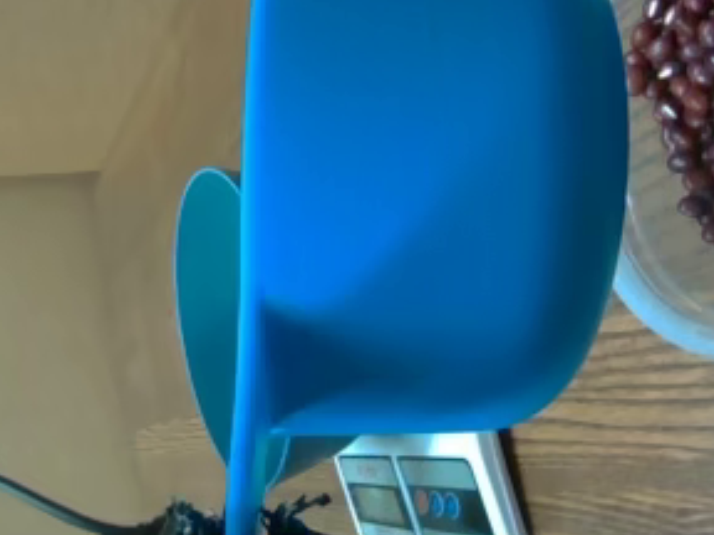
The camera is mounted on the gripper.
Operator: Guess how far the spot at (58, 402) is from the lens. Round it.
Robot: 110 cm
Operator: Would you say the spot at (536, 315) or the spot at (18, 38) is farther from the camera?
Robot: The spot at (18, 38)
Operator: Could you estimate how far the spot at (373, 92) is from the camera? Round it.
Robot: 9 cm
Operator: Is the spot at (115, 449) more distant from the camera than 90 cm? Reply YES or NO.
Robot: YES
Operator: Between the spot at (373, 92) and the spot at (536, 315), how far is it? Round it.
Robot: 3 cm
